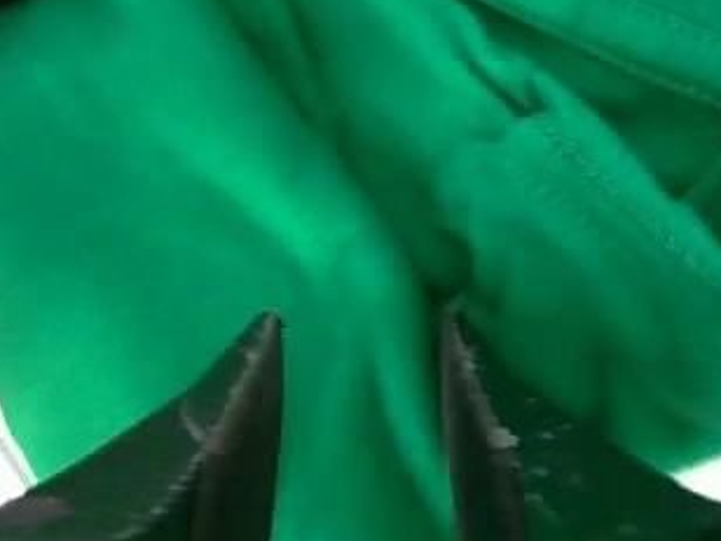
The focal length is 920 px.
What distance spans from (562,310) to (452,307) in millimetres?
21

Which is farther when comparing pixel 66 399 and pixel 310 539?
pixel 66 399

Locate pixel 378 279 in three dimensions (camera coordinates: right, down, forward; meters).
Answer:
(0.003, 0.001, 0.160)

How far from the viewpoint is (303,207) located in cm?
16.7

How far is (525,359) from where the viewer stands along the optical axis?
15.1 cm

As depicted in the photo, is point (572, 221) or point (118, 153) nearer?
point (572, 221)

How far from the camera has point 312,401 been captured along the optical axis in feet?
0.547

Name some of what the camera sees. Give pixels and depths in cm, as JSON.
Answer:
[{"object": "green t-shirt", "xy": [214, 118], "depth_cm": 17.6}]

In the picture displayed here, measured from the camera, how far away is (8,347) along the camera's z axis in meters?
0.210

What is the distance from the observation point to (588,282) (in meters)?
0.141

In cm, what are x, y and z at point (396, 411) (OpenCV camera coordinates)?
(0.6, 2.4, 15.9)

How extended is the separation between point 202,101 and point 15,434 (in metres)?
0.091

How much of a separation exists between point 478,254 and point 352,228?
24 mm

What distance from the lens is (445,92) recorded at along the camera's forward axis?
15.2 cm

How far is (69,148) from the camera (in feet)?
0.641

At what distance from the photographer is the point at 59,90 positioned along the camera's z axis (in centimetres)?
19.4

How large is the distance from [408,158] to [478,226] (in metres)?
0.018

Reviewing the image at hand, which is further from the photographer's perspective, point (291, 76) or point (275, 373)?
point (291, 76)
